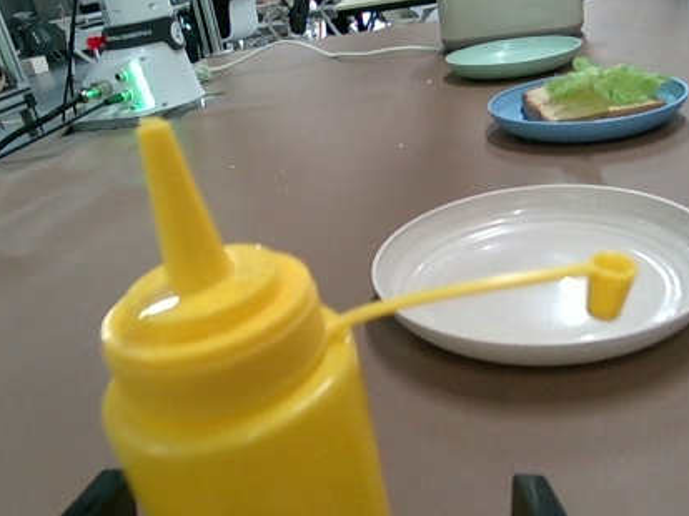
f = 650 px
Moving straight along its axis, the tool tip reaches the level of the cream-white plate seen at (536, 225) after 285 millimetres.
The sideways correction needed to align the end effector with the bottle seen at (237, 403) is 11 millimetres left.
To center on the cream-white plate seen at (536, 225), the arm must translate right.
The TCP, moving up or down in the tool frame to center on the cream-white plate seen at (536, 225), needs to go 45 millimetres up.
